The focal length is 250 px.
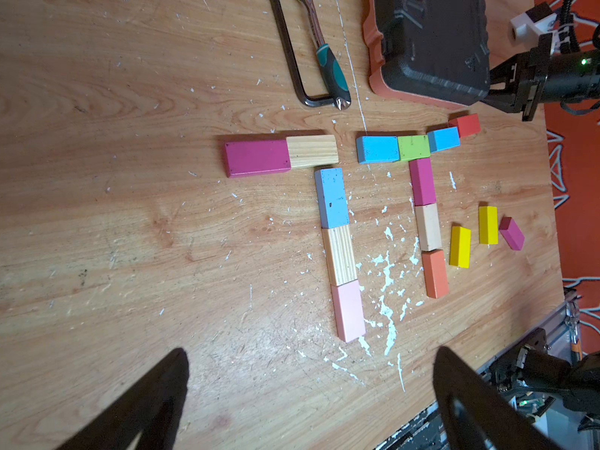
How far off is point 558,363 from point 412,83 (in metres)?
0.51

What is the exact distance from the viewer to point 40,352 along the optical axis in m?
0.18

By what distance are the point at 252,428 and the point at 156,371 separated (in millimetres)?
214

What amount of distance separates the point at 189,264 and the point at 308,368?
6.34 inches

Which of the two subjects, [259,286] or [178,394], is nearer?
[178,394]

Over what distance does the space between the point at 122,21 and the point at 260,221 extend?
18.7cm

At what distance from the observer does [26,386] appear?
7.11 inches

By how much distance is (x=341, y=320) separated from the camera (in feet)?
0.92

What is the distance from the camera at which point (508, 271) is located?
0.46 meters

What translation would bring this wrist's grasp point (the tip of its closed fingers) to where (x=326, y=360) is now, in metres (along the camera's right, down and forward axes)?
(0.026, 0.093, 0.187)

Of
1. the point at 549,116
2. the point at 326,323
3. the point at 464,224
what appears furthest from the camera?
the point at 549,116

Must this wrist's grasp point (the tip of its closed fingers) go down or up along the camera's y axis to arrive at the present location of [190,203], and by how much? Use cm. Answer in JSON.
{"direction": "up", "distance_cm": 6.6}

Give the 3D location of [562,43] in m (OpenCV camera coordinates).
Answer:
(0.402, -0.261, 0.360)

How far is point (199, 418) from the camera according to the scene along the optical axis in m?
0.23

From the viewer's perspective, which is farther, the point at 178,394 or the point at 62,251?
the point at 62,251

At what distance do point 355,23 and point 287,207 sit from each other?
23.7 centimetres

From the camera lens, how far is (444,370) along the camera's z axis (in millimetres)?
87

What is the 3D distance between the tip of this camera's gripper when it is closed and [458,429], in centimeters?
5.1

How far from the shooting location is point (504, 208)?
0.45 m

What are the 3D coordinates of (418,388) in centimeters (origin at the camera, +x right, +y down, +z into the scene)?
(16.5, 21.1, 34.7)

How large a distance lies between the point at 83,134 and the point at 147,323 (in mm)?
144

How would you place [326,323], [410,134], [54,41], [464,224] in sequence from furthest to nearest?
[464,224] > [410,134] > [326,323] > [54,41]

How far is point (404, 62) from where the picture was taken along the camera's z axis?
10.62 inches

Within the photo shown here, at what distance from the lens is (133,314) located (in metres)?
0.21

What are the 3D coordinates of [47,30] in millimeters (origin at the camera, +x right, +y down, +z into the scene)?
(-180, -130, 184)

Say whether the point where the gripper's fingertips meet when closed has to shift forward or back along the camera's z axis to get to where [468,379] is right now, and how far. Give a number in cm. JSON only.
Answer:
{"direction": "back", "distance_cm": 2.1}

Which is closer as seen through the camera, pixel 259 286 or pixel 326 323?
pixel 259 286
